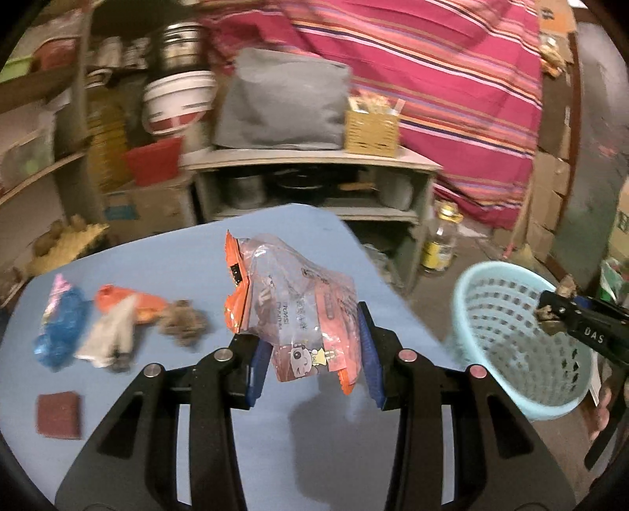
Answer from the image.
<question>In three-dimensional space, how far apart are the surface at (124, 233) and the brown crumpled wad at (183, 320)? (in inches)</question>
<answer>about 26.2 in</answer>
<question>Please tell me the depth of the brown crumpled wad at (183, 320) as seen from the camera. (in inches)</question>
<answer>about 8.1 in</answer>
<question>How far back from the lens is the surface at (297, 331)? (in inches)</question>
<answer>about 3.6 in</answer>
<question>Where along the depth axis is the basket at (491, 271), counting from the camera? (in inches)</question>
<answer>about 11.4 in</answer>
<question>What is the distance between the camera and the blue-covered table at (177, 260)? (in inches)</question>
<answer>about 13.0 in</answer>
